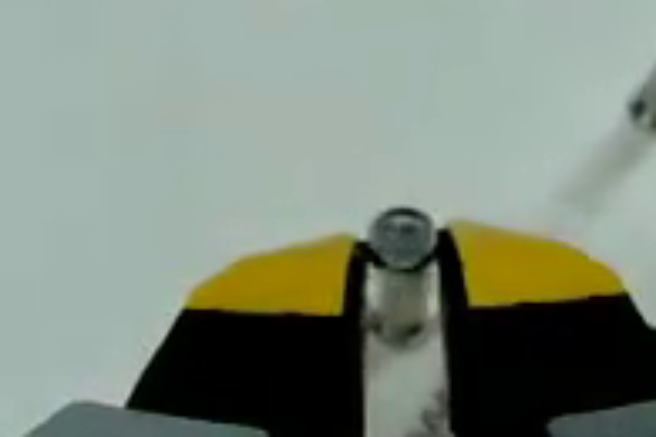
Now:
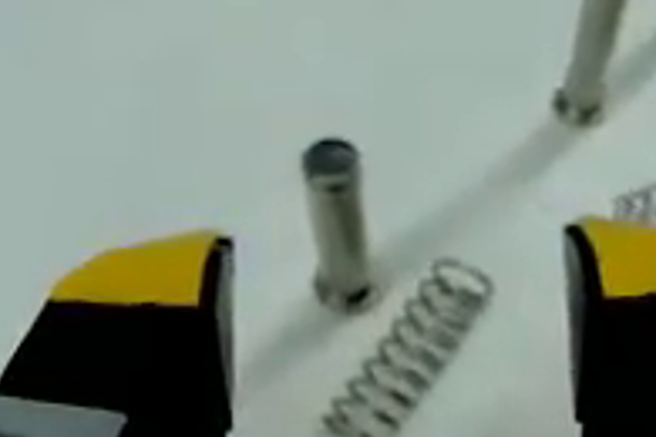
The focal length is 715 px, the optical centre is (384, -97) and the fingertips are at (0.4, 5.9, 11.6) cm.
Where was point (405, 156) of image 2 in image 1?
[468, 155]
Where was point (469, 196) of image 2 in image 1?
[537, 211]
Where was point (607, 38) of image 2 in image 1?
out of view
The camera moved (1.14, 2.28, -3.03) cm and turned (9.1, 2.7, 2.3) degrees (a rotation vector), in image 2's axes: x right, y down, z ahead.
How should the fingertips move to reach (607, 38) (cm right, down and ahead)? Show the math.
Match in image 1: out of view, so can't triangulate
Estimated depth ~ 19.0 cm
Right of the camera ~ 6.2 cm
Down from the camera ~ 3.8 cm
Offset = (right, down, depth) - fingertips = (6.2, 3.8, 19.0) - (0.4, 5.9, 11.6) = (5.8, -2.1, 7.4) cm
Between the fingers? no
